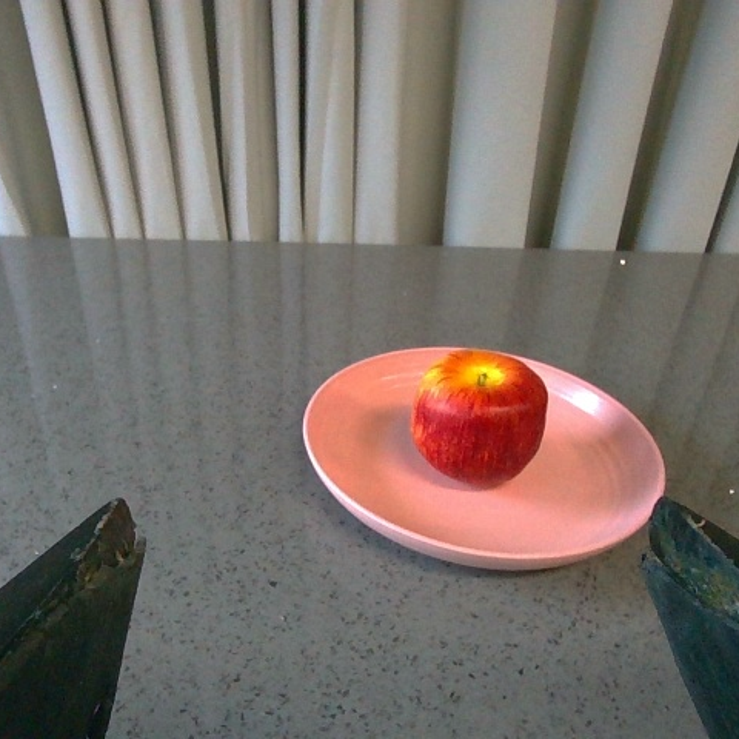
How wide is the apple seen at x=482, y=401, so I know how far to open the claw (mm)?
67 mm.
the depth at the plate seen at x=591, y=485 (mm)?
333 mm.
